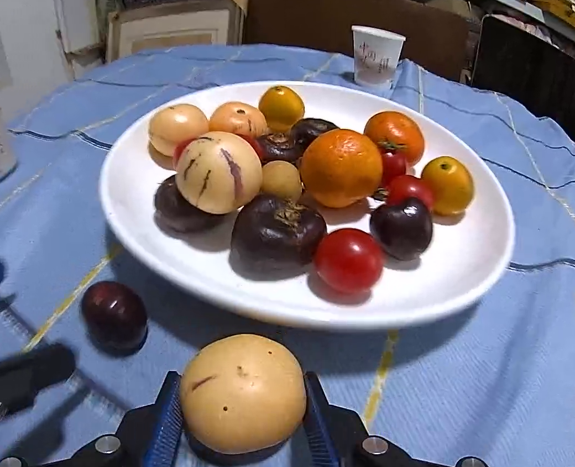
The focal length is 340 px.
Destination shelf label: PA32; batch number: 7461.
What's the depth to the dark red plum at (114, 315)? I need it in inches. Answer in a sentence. The z-distance from the camera to the dark red plum at (114, 315) is 5 inches.
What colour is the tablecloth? The tablecloth is mainly blue.
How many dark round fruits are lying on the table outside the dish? There is one dark round fruit on the table outside the dish.
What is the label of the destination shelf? The destination shelf label is PA32.
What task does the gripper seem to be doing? It seems to be moving a pale yellow round fruit to or from the dish of fruit.
